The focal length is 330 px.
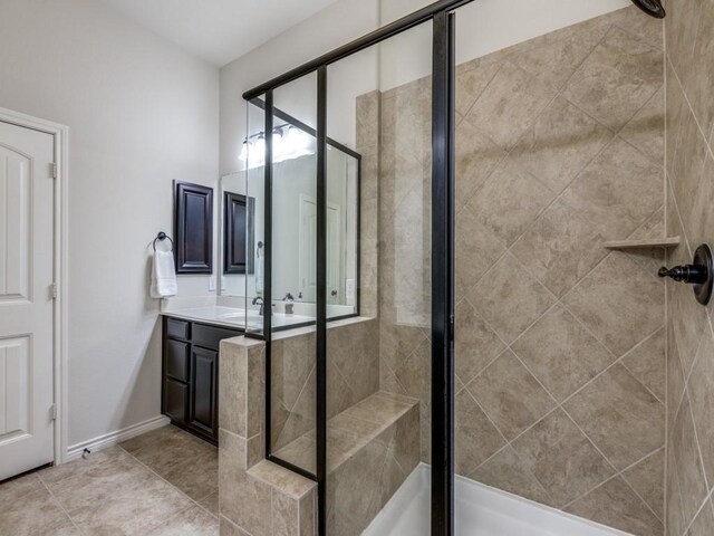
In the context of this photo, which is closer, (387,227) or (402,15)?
(387,227)

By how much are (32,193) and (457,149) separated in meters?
2.47

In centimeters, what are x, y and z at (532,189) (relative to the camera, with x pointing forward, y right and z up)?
(154, 82, 37)

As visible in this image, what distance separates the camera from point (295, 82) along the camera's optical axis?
1.38m

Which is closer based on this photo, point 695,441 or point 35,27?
point 695,441

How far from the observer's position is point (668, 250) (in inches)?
48.3

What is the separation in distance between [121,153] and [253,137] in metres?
1.46

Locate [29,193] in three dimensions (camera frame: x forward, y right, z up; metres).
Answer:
(1.95, -1.93, 0.44)

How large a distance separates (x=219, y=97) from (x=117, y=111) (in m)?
0.90

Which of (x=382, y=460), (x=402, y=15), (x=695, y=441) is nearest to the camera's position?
(x=695, y=441)

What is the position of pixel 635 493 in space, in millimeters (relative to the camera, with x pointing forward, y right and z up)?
(1332, 1121, -905)

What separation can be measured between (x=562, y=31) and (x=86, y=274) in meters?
3.00

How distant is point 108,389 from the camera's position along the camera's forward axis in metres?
2.30

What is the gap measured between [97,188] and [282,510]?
7.55ft

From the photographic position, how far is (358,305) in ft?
4.60

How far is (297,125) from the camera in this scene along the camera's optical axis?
4.69 feet

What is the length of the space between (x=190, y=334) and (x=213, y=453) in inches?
31.6

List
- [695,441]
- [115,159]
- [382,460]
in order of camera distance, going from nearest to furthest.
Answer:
1. [695,441]
2. [382,460]
3. [115,159]

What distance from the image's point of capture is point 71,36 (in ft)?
6.99

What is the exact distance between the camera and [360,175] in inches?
58.7

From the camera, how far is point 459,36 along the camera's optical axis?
5.44 feet

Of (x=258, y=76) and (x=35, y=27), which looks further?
(x=258, y=76)

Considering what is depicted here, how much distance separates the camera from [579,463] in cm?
144
